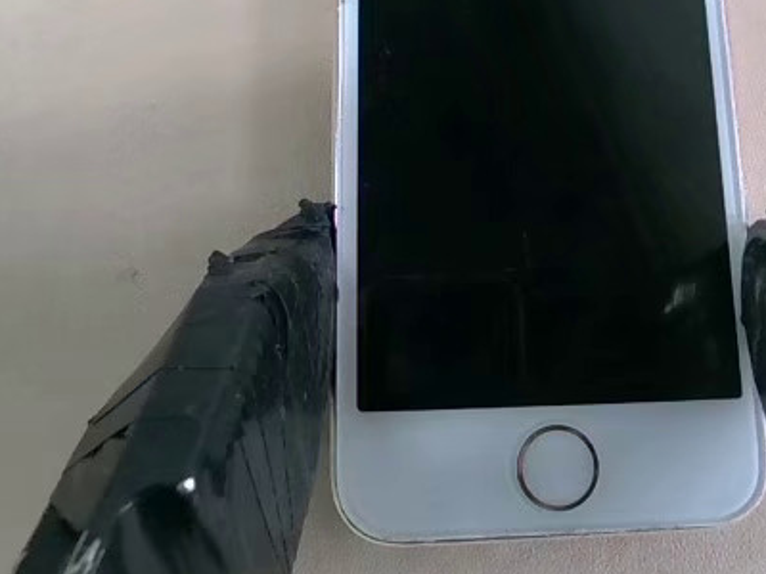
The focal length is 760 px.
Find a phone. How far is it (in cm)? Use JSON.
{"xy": [533, 134], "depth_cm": 10.1}
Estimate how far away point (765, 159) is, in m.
0.11
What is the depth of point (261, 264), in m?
0.08
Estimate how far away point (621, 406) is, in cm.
9.4
